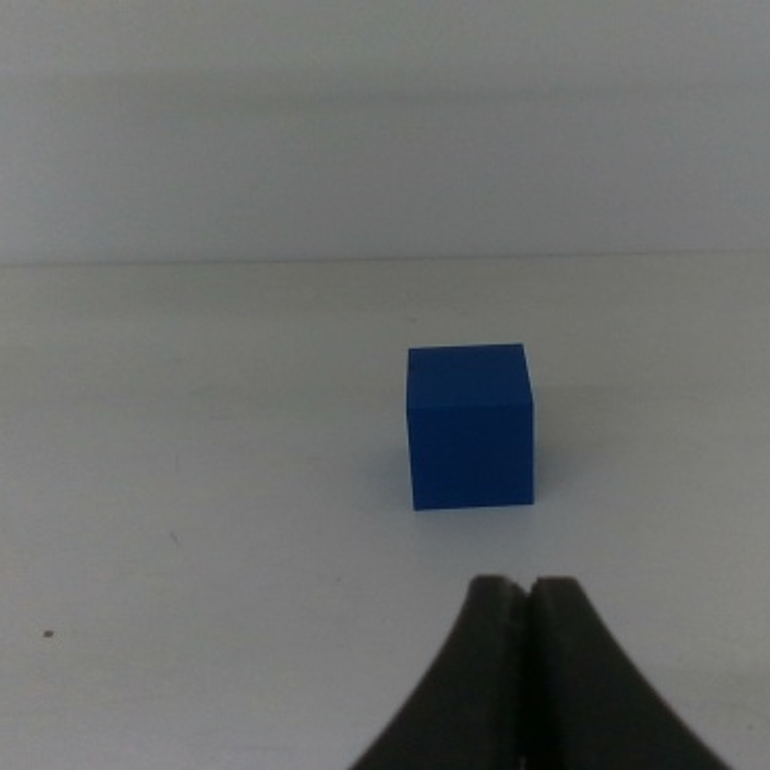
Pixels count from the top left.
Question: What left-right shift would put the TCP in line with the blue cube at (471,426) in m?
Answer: left 0.007 m

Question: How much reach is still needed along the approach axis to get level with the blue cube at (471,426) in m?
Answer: 0.254 m

